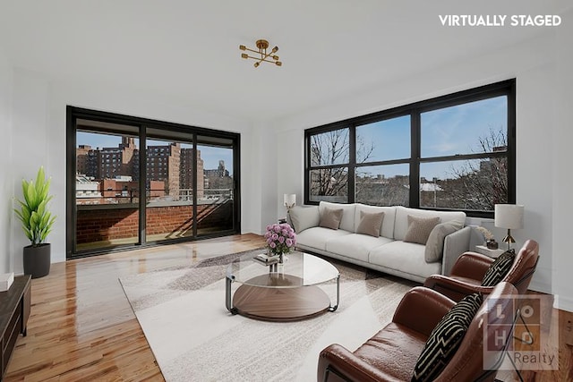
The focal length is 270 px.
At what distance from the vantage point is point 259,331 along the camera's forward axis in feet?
7.27

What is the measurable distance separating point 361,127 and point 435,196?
1855 millimetres

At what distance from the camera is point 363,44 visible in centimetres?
304

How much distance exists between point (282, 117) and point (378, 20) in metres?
3.79

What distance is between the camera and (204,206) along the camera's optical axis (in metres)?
6.17

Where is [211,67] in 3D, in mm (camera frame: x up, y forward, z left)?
(1648, 3617, 997)

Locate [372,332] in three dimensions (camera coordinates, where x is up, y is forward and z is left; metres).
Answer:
(-1.15, 2.21, -0.70)

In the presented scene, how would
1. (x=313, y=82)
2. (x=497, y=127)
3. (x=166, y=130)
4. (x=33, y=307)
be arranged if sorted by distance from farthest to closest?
(x=166, y=130) > (x=313, y=82) > (x=497, y=127) > (x=33, y=307)

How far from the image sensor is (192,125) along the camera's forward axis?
555 centimetres

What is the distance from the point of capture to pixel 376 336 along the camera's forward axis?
4.78ft

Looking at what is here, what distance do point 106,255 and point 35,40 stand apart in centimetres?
312

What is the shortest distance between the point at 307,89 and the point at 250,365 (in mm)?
3955

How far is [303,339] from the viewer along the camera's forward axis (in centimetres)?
210

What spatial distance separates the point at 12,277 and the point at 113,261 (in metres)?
2.11

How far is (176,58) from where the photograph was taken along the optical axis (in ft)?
11.0

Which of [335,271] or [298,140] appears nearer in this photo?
[335,271]

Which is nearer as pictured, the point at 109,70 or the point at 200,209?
the point at 109,70

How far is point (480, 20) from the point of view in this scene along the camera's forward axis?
2.63 metres

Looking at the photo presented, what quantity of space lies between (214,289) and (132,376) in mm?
1379

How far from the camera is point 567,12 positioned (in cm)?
251

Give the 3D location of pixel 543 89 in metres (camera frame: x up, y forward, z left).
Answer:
(1.10, 2.95, -2.80)

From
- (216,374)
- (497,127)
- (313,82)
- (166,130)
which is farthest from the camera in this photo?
(166,130)

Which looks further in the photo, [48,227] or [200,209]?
[200,209]
